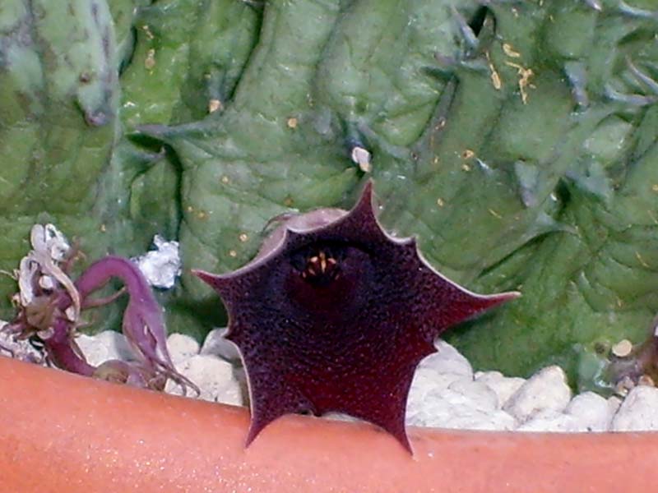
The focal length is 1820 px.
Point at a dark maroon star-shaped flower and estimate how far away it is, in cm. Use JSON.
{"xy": [338, 317], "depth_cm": 15.6}
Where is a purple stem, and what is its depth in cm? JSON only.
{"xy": [118, 271], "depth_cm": 17.1}
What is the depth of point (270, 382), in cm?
15.4
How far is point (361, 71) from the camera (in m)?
0.175
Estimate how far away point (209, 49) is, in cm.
18.5
